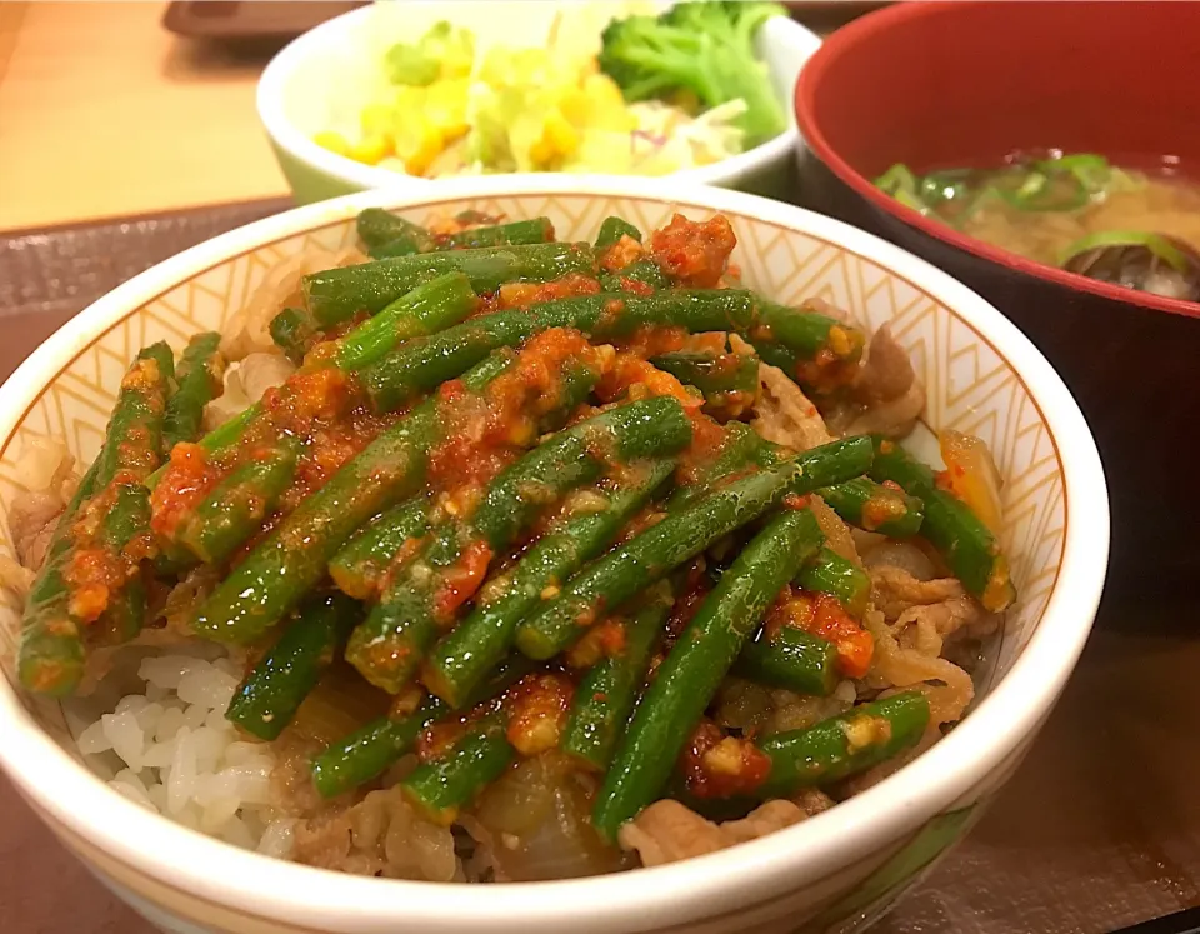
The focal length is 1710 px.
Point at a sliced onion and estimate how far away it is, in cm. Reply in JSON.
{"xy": [545, 824], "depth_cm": 22.1}
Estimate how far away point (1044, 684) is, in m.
0.22
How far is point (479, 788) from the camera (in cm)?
22.2
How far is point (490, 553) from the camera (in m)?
0.23
